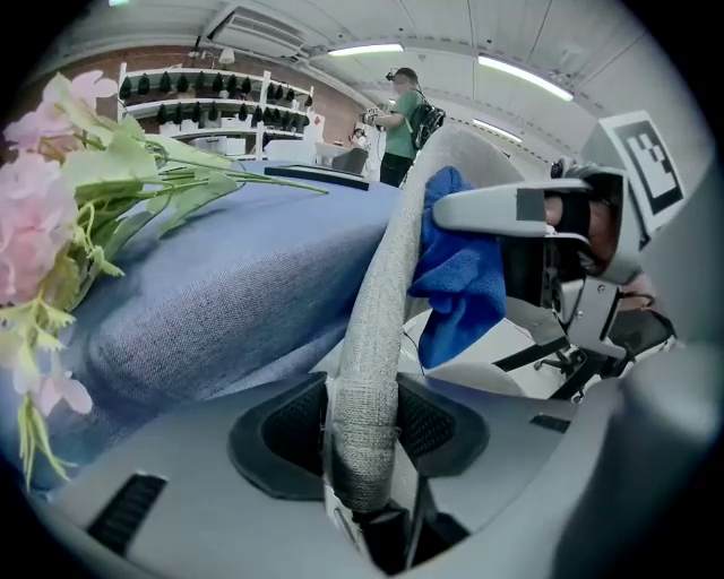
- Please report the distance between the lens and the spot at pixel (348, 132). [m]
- It's about 3.912 m away.
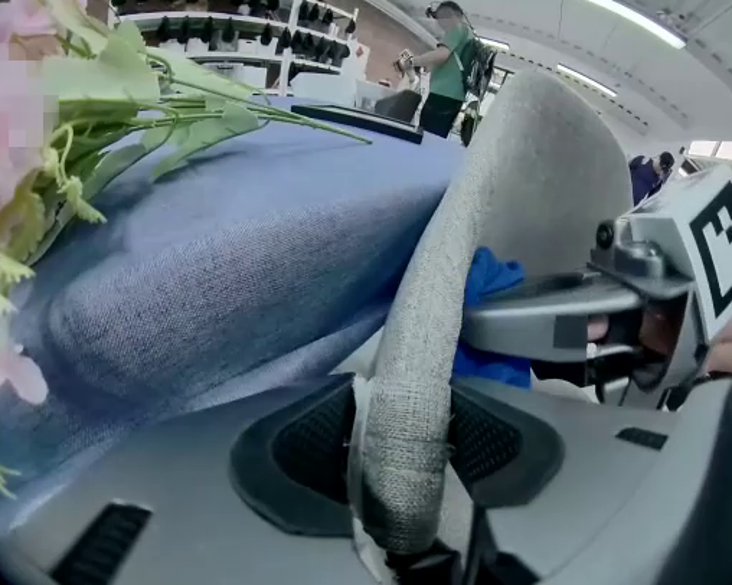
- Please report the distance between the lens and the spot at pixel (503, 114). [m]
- It's about 0.116 m away.
